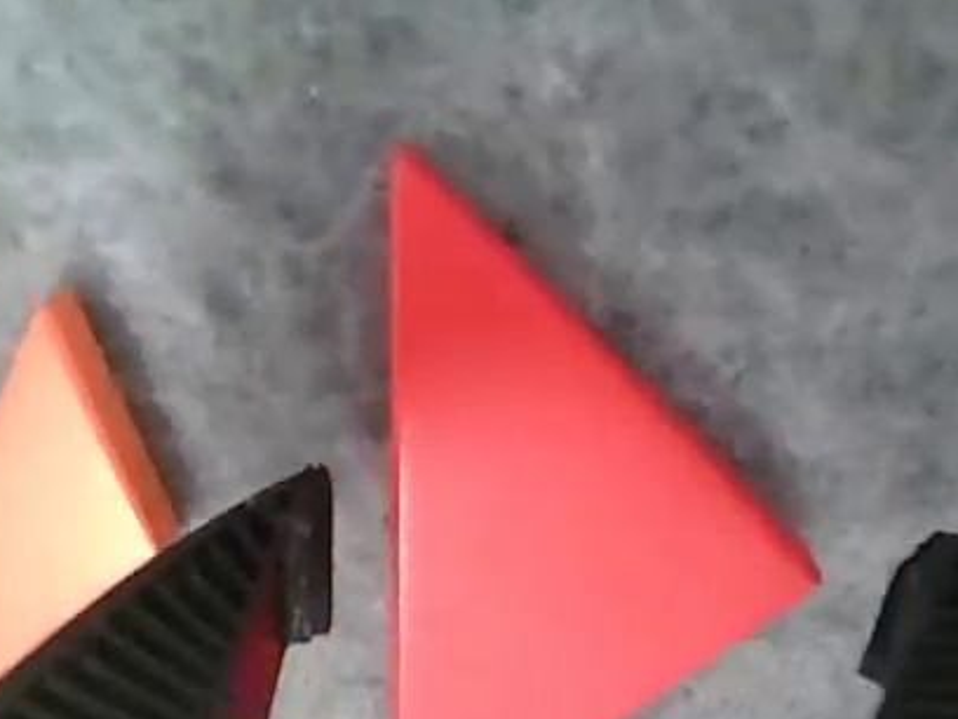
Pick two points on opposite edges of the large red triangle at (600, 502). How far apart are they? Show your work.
Real size ≈ 4.2 cm
Opposite edges: (391, 504), (762, 502)
Size in the image = √((762 - 391)² + (504 - 502)²) = 371 px
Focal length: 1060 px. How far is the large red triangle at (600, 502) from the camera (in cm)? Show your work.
Distance from the camera = focal length × real size / size in the image = 1060 × 4.2 / 371 = 12.0 cm
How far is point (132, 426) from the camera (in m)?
0.126
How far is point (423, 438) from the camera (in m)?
0.116
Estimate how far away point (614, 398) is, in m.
0.114
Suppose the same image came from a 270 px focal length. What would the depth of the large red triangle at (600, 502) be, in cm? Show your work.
Distance from the camera = focal length × real size / size in the image = 270 × 4.2 / 371 = 3.1 cm
